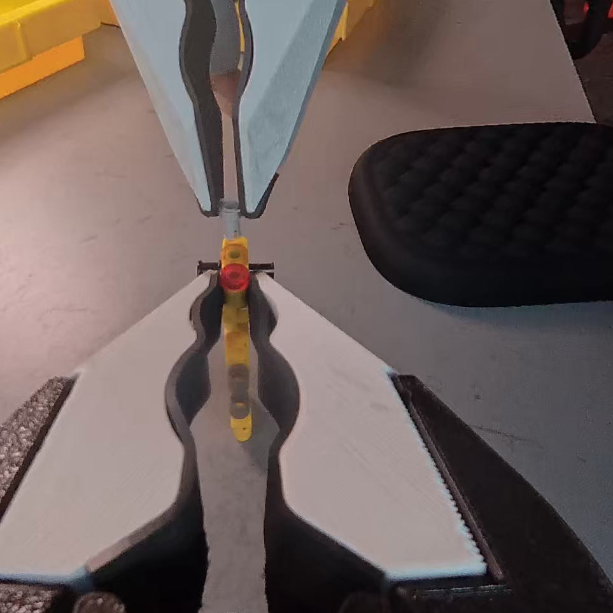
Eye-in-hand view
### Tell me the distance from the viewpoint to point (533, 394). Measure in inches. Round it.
approx. 9 in

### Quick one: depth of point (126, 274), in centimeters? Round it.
approx. 25 cm

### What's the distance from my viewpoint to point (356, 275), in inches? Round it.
approx. 11 in

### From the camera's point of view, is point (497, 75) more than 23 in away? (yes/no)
no

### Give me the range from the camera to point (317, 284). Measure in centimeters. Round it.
approx. 26 cm

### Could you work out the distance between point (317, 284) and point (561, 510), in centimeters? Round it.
approx. 14 cm

